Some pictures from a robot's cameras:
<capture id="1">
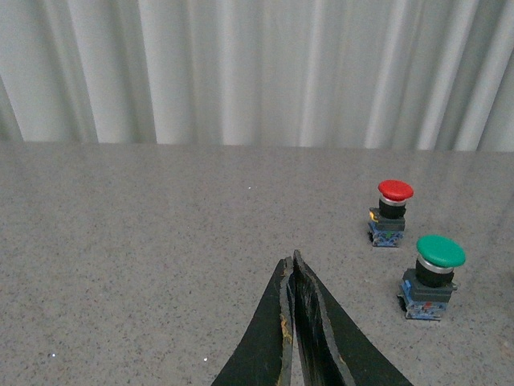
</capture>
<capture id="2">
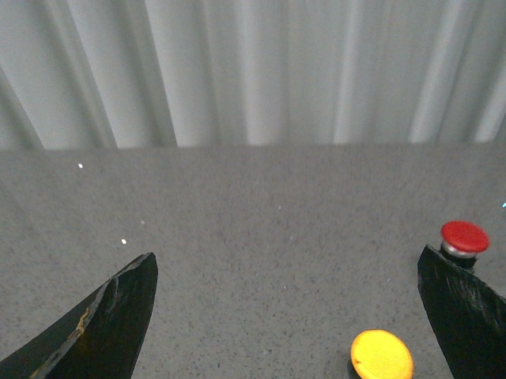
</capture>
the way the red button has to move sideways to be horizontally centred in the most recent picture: left.
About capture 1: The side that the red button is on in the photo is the right.
